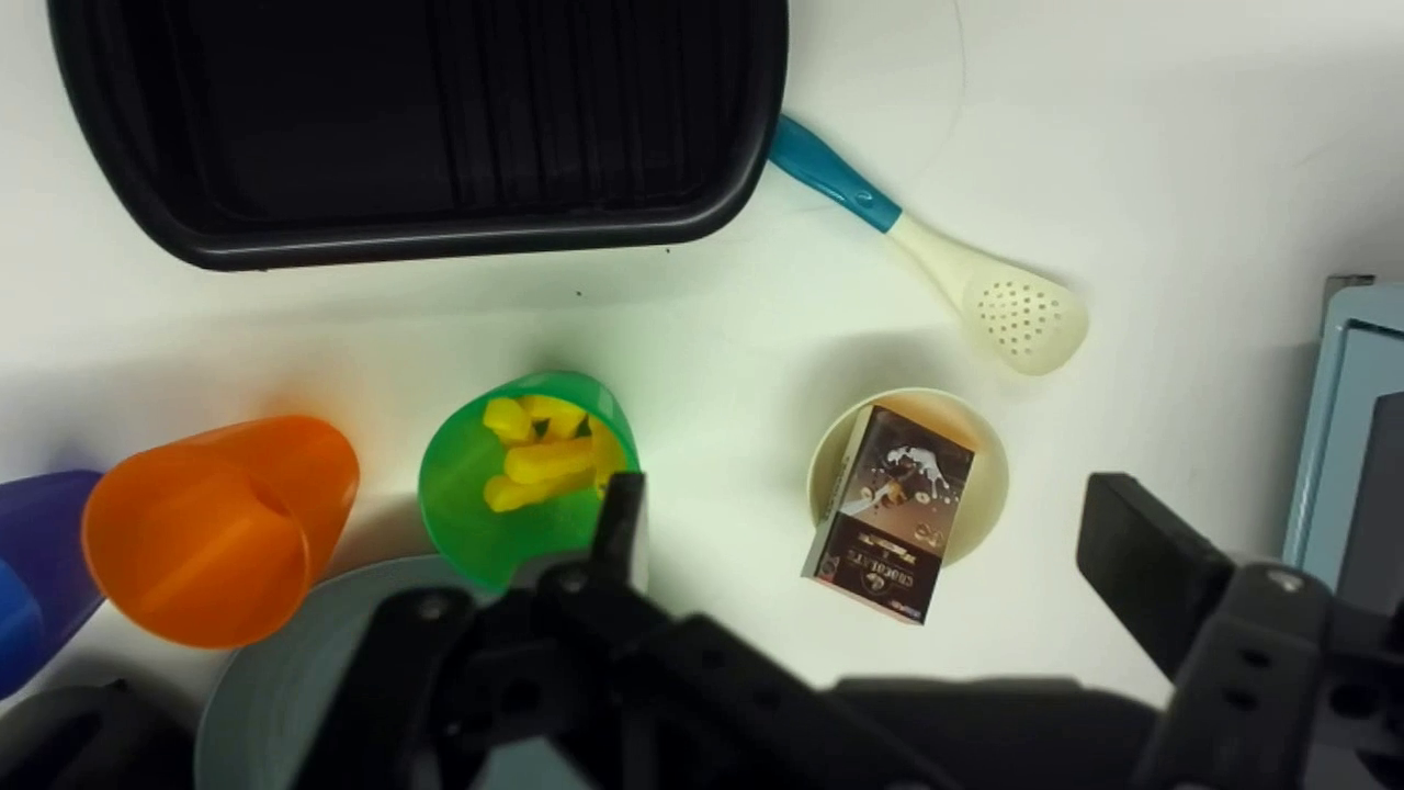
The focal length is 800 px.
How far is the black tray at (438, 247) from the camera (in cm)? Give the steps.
Actual size ≈ 25.8 cm
Edges: (85, 136), (773, 136)
Apparent size = 773 - 85 = 688 px
Depth = focal length * actual size / apparent size = 800 * 25.8 / 688 = 30.0 cm
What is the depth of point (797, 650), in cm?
39.0
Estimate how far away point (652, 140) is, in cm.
31.6
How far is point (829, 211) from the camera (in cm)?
32.5
